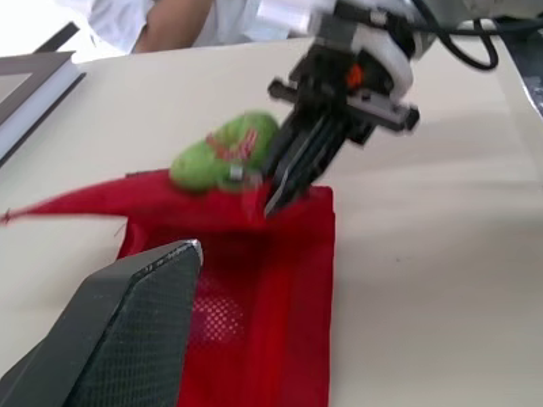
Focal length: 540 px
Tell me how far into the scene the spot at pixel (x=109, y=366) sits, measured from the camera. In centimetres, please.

6.7

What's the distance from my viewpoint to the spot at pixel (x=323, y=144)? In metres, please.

0.346

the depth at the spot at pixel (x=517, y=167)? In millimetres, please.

444

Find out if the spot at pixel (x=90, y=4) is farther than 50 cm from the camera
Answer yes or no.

Yes.

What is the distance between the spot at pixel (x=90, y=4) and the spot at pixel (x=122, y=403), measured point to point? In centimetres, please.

97.5

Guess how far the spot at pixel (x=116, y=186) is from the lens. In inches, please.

15.5

